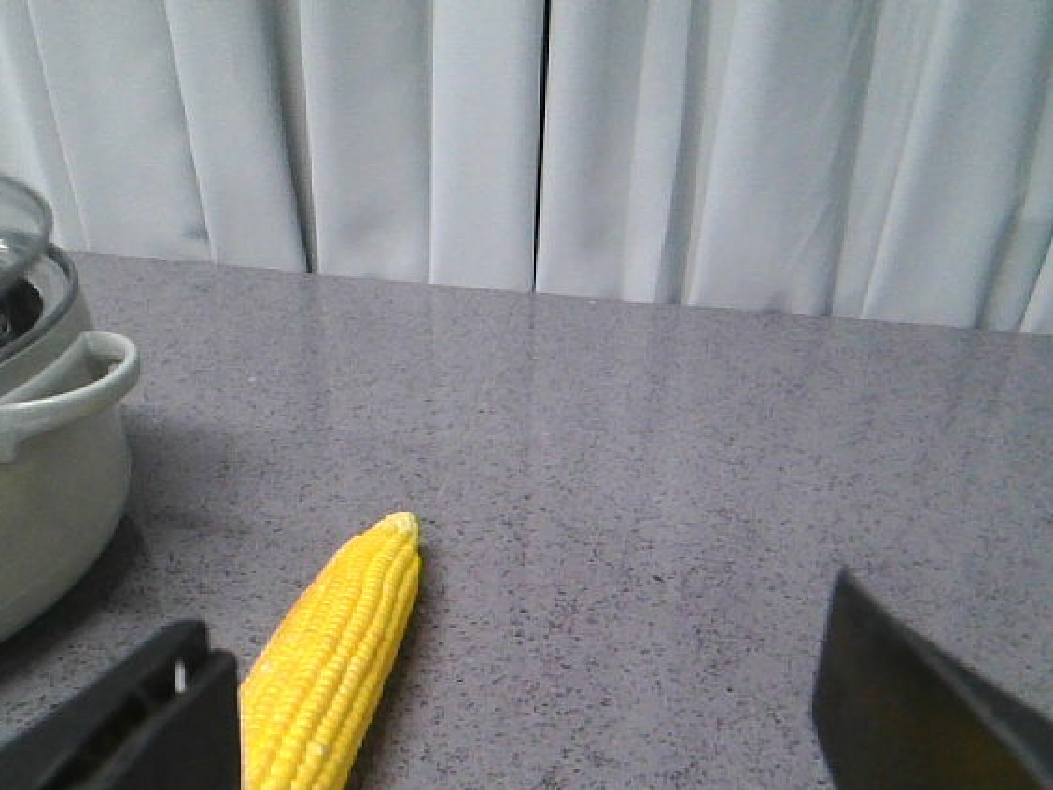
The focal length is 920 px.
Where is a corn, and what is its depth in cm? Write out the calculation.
Pixel: (312, 686)
Opposite edges: (258, 660), (374, 707)
Apparent size = sqrt((374 - 258)^2 + (707 - 660)^2) = 125 px
Real size ≈ 4.7 cm
Distance from the camera = focal length * real size / apparent size = 920 * 4.7 / 125 = 34.6 cm
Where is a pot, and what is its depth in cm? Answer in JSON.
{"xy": [21, 462], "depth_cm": 36.3}
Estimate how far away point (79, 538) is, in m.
0.408
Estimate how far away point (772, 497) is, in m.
0.522
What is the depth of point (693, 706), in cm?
38.8
